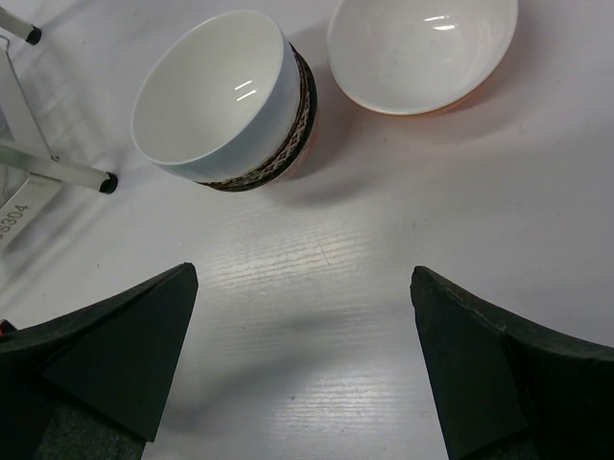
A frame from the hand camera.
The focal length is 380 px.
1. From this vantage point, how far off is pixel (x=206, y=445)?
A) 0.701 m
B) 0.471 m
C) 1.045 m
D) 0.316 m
D
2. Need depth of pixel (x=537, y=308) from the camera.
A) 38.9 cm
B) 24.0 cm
B
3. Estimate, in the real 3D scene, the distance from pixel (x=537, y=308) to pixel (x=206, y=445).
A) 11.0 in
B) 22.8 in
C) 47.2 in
A
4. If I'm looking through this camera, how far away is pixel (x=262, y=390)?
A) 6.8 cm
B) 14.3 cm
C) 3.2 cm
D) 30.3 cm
D
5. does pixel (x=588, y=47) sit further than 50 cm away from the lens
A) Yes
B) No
B
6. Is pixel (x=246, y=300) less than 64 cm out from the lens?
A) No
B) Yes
B
